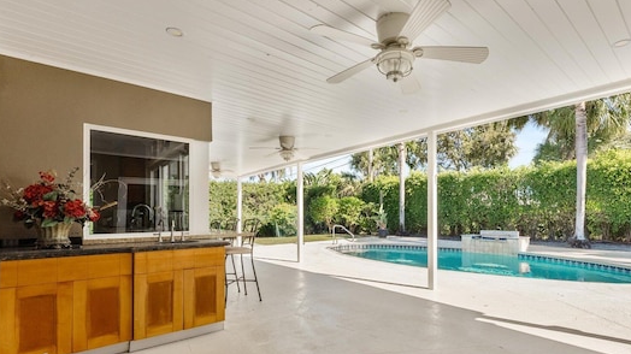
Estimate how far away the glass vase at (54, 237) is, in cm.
286.5
